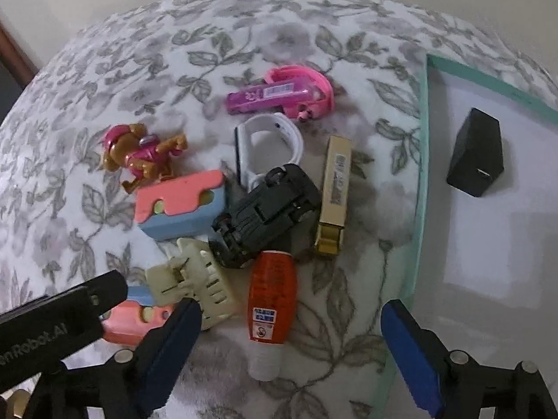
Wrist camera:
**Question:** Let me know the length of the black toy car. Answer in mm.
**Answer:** 74

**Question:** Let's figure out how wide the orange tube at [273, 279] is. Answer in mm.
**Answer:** 26

